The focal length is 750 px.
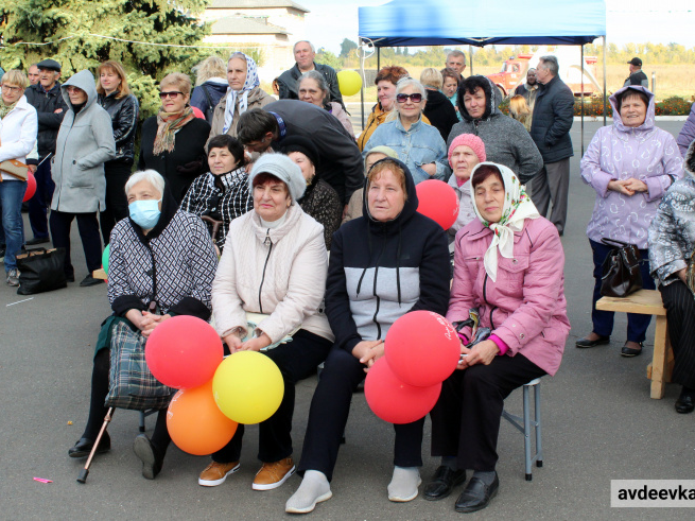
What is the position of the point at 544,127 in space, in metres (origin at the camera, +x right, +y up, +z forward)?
(2.58, 1.73, 9.75)

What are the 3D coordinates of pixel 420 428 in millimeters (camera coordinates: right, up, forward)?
(346, -791, 3530)

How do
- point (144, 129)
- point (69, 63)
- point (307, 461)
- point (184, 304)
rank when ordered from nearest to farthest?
point (307, 461) → point (184, 304) → point (144, 129) → point (69, 63)

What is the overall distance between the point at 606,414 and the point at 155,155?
407 cm

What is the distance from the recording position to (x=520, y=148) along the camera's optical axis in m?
5.79

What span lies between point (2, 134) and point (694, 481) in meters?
7.19

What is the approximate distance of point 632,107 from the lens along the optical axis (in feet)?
16.9

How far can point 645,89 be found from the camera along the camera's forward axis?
523 centimetres

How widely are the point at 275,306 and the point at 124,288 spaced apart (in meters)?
0.94

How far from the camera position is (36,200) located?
9.35m

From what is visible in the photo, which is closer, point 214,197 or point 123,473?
point 123,473

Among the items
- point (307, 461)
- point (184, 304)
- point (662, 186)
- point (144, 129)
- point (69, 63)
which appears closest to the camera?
point (307, 461)

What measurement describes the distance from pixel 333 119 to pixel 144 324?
6.76ft

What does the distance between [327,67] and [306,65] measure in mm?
677

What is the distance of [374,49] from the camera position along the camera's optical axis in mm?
12377

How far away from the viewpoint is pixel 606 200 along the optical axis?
211 inches

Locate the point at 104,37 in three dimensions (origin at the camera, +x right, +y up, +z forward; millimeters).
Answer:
(-5346, 4904, 16598)

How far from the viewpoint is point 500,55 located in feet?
231

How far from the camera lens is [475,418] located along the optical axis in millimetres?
3428

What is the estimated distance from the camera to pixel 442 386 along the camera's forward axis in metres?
3.55

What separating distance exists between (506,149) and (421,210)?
4.85 feet

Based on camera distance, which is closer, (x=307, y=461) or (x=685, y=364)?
(x=307, y=461)

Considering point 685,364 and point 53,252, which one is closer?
point 685,364
